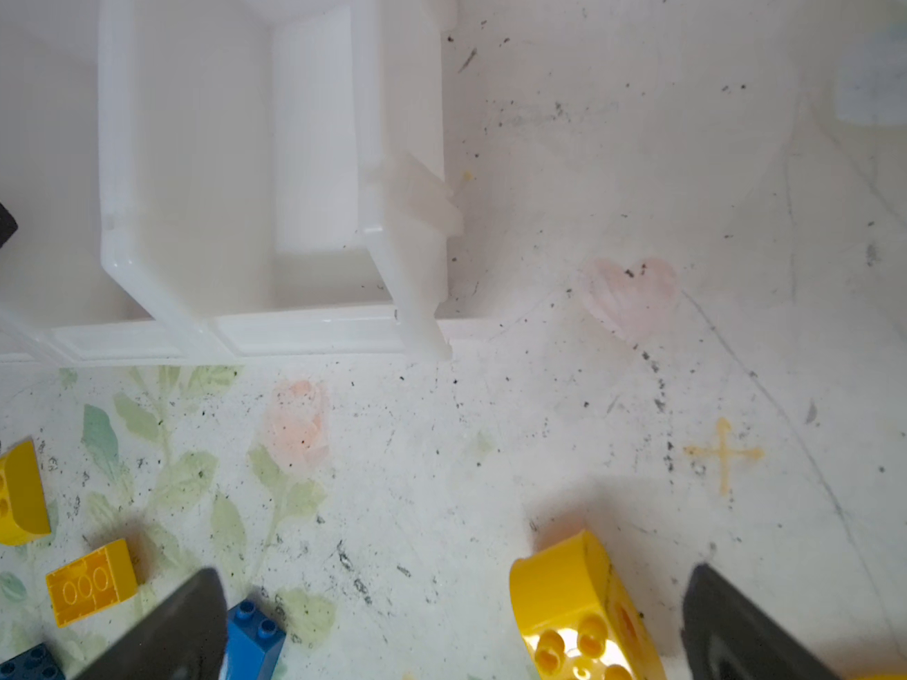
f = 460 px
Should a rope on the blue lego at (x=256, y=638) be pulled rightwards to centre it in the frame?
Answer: yes
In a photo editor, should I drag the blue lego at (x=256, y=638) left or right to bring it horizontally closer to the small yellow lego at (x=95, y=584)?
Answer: left
